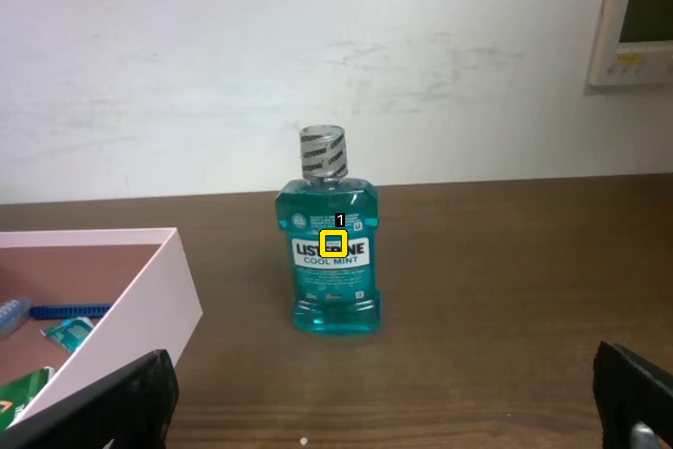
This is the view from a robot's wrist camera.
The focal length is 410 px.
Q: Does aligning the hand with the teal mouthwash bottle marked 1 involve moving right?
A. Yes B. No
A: B
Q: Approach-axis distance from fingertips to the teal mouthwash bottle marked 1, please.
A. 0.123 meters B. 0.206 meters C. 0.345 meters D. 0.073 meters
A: B
